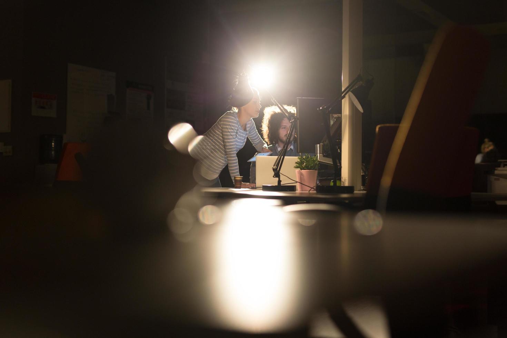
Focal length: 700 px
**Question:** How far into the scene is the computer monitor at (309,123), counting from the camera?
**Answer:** It's roughly 194.7 inches from the lens.

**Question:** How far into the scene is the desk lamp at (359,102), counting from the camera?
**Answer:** It's roughly 171.6 inches from the lens.

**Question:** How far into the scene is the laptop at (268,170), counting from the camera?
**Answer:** It's roughly 190.7 inches from the lens.

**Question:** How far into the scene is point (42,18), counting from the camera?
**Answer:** It's roughly 270.2 inches from the lens.

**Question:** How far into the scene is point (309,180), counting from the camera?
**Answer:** It's roughly 168.4 inches from the lens.

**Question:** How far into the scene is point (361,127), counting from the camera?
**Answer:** It's roughly 200.8 inches from the lens.

